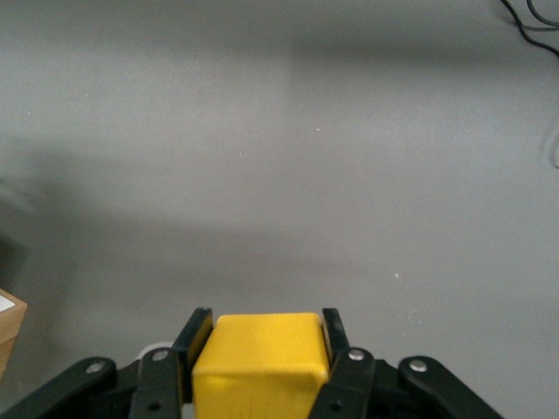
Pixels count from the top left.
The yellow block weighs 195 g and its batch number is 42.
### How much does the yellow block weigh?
195 g

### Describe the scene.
A black gripper at the bottom edge has a yellow block between its fingers, above a plain grey surface. Part of a light brown, wood-coloured object shows at the left edge. A thin black cable curls in at the top right corner.

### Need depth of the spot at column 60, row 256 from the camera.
25.0in.

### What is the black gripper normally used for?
It is used for grasping and moving objects.

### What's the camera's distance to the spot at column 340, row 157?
The camera is 20.3in from the spot at column 340, row 157.

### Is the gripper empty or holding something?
The gripper has an object between its fingers.

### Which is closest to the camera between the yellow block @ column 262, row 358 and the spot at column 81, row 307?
That's the yellow block @ column 262, row 358.

